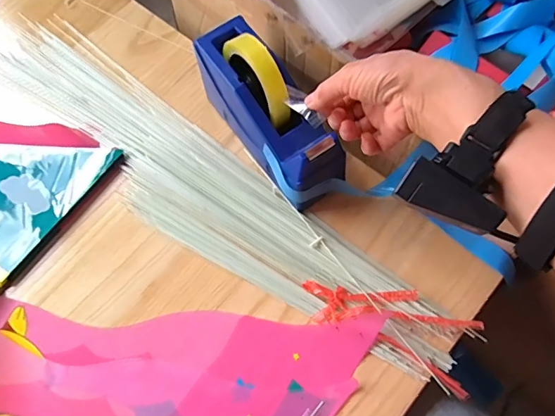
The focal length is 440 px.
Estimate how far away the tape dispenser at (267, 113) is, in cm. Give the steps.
Endpoints: (209, 31), (330, 192)
Actual span ≈ 22.4 cm
Span in the image = √((330 − 209)² + (192 − 31)²) = 201 px
Distance from the camera = focal length × actual span / span in the image = 440 × 22.4 / 201 = 49.0 cm
